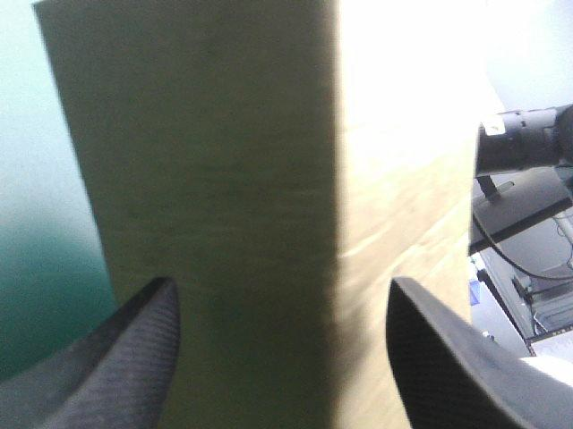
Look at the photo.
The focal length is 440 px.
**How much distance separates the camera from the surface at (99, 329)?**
About 3 in

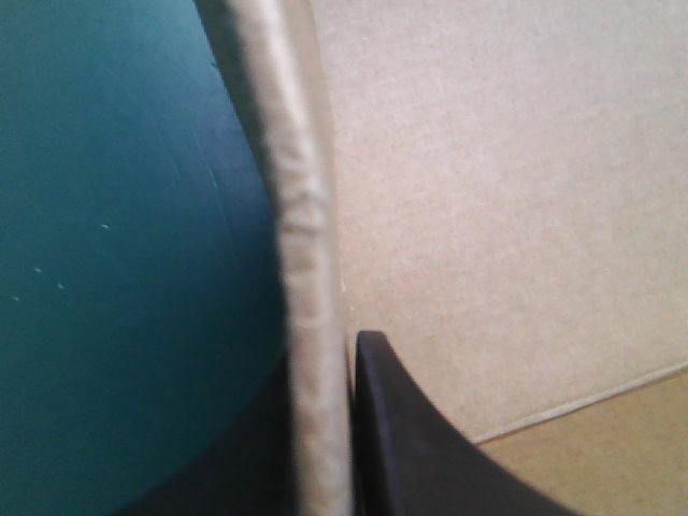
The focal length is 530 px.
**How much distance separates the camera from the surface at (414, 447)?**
About 3 in

